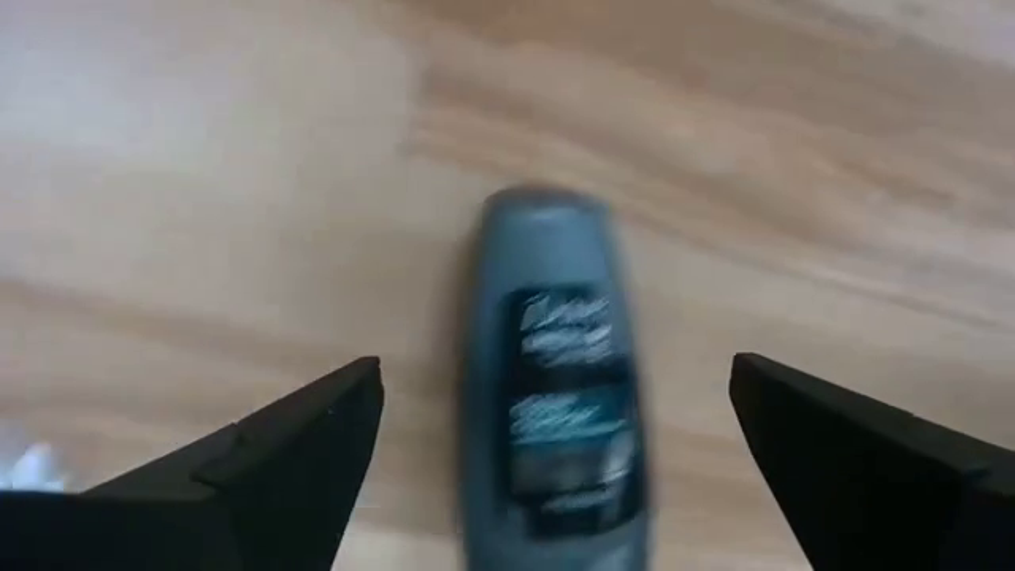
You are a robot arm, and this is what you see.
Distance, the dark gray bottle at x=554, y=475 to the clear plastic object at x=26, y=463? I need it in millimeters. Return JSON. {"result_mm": 135}
